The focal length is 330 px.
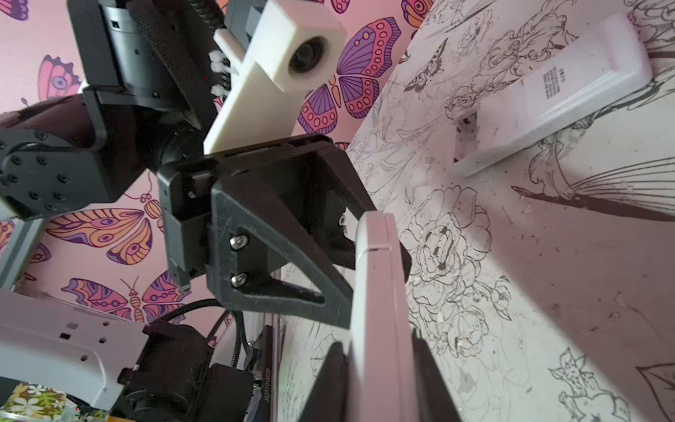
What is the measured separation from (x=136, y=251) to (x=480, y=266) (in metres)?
0.672

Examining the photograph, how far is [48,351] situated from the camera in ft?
1.138

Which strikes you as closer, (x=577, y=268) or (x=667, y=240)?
(x=667, y=240)

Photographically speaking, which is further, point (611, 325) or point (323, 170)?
point (323, 170)

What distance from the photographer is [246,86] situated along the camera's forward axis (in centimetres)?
14.7

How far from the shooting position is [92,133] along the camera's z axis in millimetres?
222

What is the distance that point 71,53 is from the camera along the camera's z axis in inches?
21.76

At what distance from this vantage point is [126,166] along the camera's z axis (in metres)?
0.233

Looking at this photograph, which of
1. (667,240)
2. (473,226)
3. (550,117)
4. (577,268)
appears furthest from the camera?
(473,226)

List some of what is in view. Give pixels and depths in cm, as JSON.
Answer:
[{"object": "remote control", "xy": [376, 273], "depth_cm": 11.0}]

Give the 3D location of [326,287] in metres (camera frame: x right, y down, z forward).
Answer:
(-0.003, 0.029, 0.141)

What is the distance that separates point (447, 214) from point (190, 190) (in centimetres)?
19.2

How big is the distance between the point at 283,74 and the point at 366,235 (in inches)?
2.83

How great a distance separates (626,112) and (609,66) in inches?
1.02

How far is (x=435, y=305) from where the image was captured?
0.242 meters

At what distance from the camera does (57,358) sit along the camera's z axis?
34.8cm

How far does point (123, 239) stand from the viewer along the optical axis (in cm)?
68.1

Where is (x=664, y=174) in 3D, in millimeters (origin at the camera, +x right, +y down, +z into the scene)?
(154, -16, 137)
